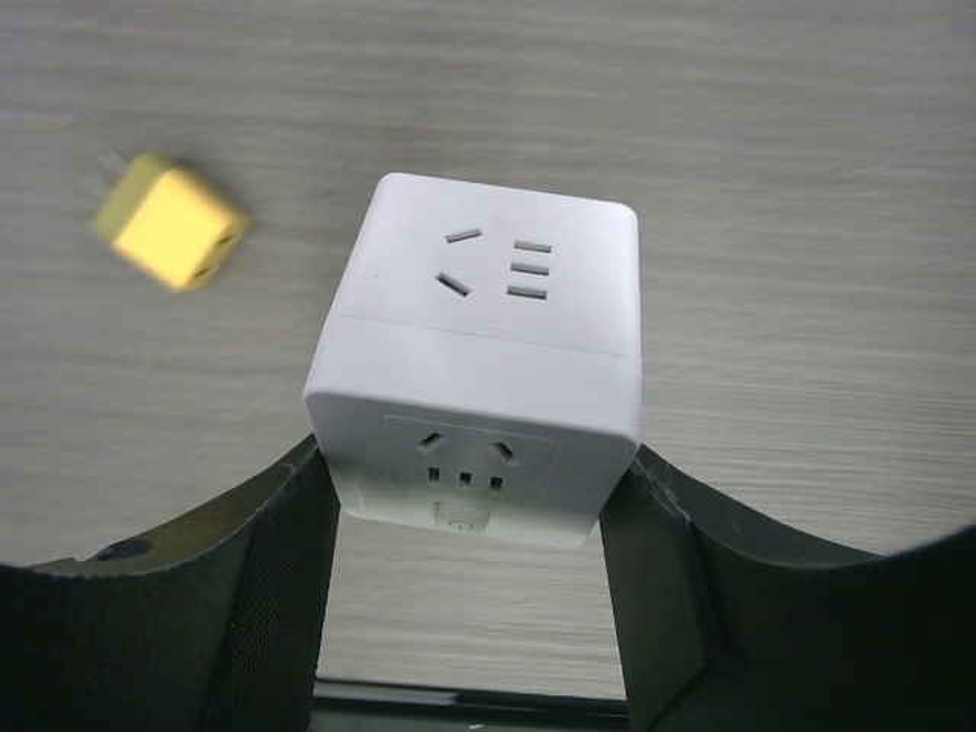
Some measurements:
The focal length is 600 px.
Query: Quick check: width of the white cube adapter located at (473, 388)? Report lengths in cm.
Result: roughly 5.7 cm
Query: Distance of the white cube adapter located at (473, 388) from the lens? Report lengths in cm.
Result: roughly 10.1 cm
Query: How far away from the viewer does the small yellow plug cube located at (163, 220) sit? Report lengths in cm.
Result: roughly 24.7 cm
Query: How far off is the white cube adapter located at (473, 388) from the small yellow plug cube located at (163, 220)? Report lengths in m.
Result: roughly 0.208 m
